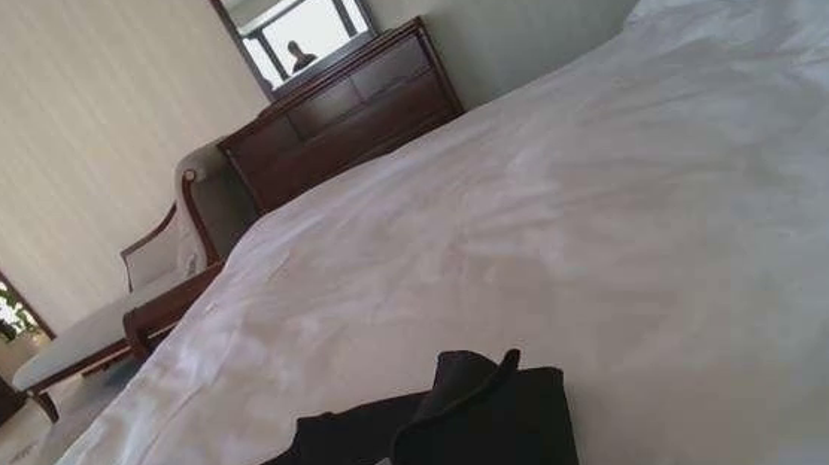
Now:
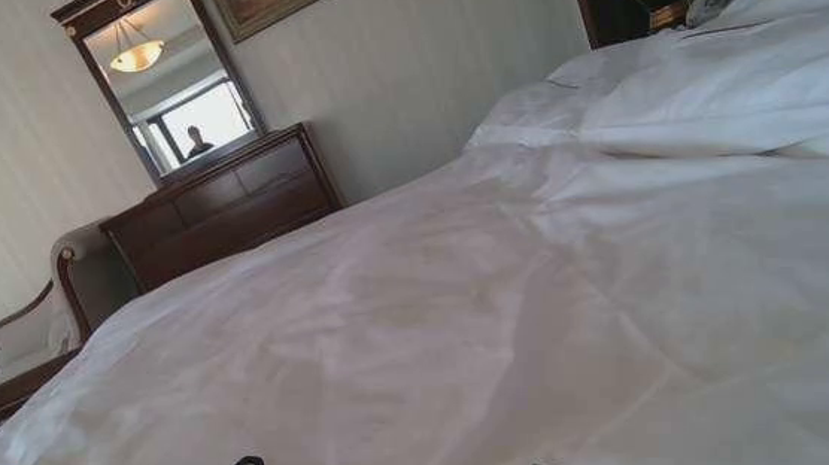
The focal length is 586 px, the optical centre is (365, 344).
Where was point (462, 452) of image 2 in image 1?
[820, 354]
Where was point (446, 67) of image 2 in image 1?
out of view
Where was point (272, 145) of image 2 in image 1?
[388, 45]
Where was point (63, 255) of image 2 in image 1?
[186, 177]
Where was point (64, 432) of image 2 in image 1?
[240, 343]
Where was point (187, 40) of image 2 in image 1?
out of view
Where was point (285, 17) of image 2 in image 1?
out of view
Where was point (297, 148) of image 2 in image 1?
[415, 46]
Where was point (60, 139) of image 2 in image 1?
[174, 59]
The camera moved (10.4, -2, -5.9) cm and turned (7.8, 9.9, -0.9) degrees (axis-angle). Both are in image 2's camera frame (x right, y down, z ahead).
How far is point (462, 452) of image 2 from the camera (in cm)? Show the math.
Same point in image 1: (820, 354)
Lens distortion: small
Without the rotation = (820, 354) rotated by (-7.8, -9.9, 0.9) degrees = (679, 435)
Shift in x = 679 - 462 = 217 px
Pixels from centre = 679 - 365 = 314 px
Depth = (focal length * move right - pixels from centre * move ahead) / shift = (586 * 10.4 - 314 * (-5.9)) / 217 = (6094.4 - (-1852.6)) / 217 = 7947 / 217 = 36.6 cm
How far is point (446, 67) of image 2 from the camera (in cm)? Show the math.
Same point in image 1: out of view, so can't triangulate
Depth: about 309.9 cm
